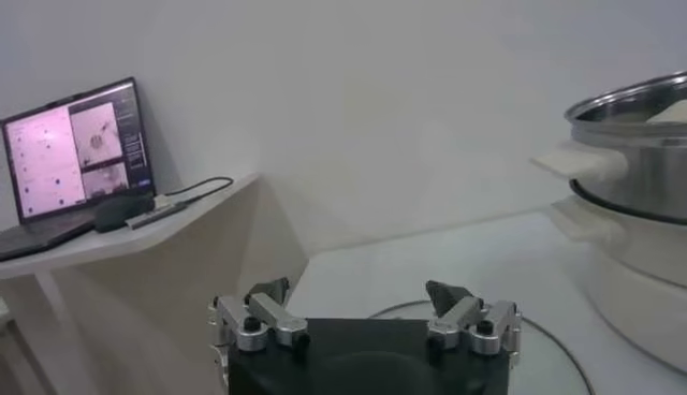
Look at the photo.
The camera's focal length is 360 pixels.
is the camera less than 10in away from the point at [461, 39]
no

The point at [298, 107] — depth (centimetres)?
71cm

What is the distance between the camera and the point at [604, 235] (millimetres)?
302mm

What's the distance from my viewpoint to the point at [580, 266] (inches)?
19in

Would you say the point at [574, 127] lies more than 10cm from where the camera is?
yes

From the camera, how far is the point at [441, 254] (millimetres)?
609mm

